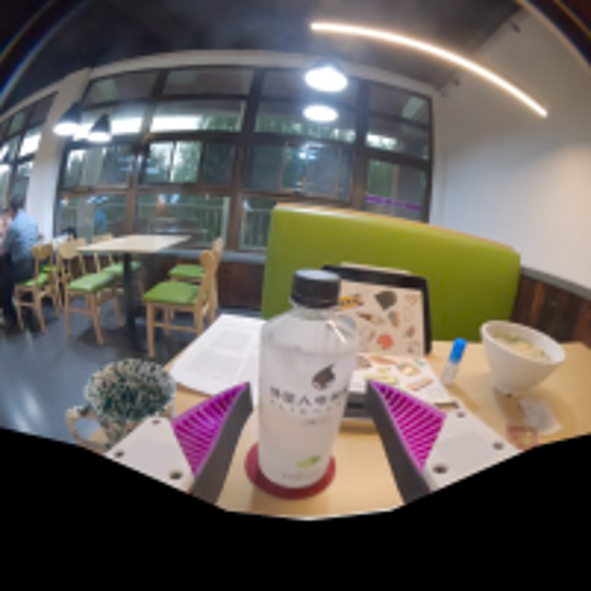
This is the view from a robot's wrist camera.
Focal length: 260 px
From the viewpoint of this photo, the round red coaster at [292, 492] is 18 centimeters away.
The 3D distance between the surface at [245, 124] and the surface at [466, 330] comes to 294 centimeters.
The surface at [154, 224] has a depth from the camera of 275 centimeters.
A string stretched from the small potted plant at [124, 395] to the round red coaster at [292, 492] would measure 18 centimeters.
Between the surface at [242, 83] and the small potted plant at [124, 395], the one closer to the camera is the small potted plant at [124, 395].
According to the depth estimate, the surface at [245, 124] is 246 centimeters from the camera.
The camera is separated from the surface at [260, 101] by 237 centimeters.
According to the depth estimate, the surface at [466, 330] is 105 centimeters from the camera.
